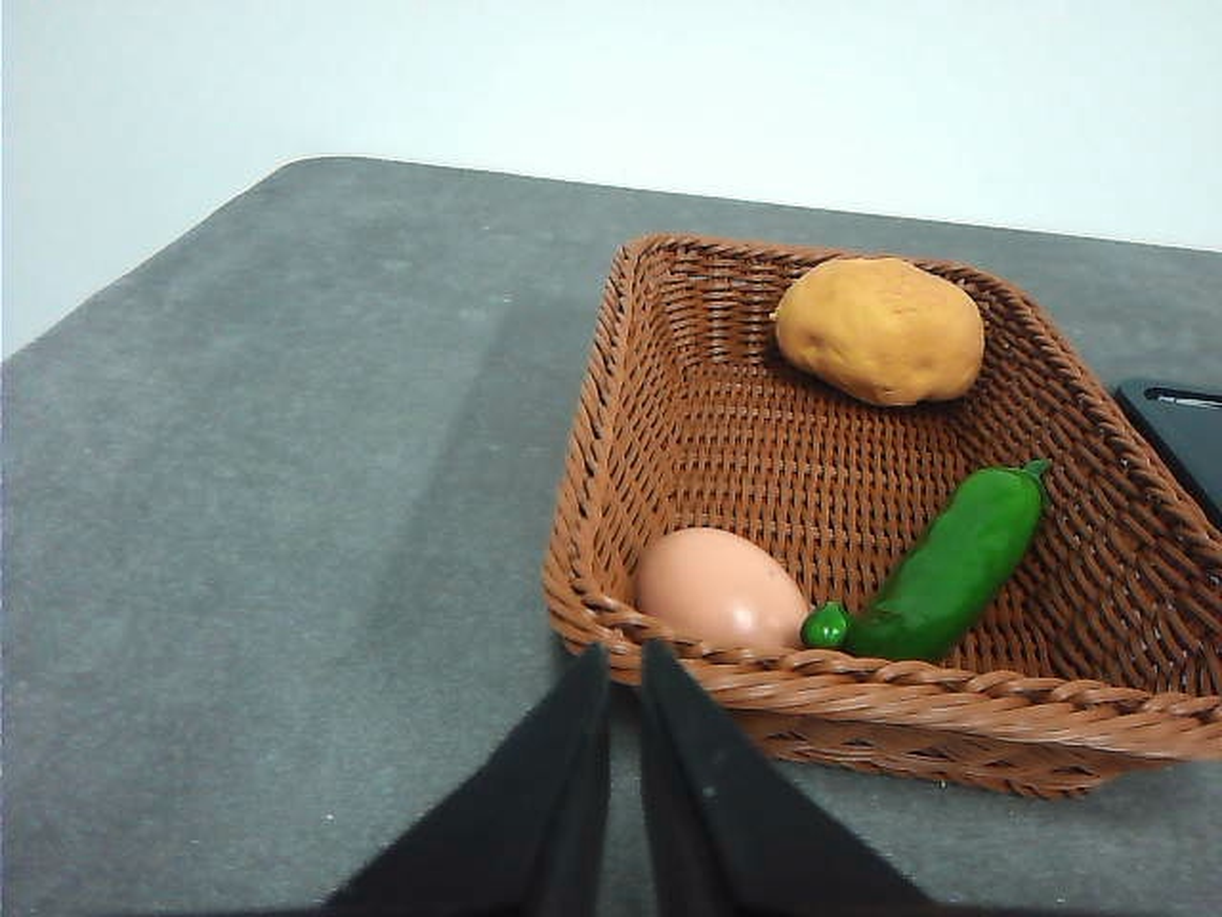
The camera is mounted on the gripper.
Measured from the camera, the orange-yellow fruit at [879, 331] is 37.1 centimetres away.
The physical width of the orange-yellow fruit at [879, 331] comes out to 6.3 centimetres.
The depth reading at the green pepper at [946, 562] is 27.5 centimetres.
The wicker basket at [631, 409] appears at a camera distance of 31.2 centimetres.
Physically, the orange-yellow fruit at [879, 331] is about 9.1 centimetres in length.
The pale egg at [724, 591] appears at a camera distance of 24.0 centimetres.
